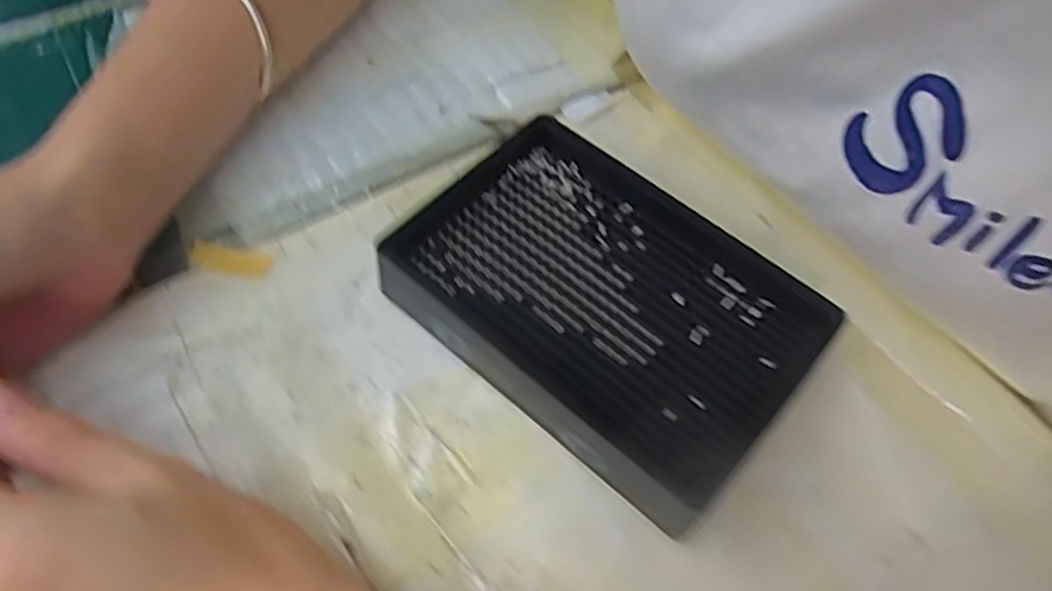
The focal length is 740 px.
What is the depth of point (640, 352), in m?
0.25
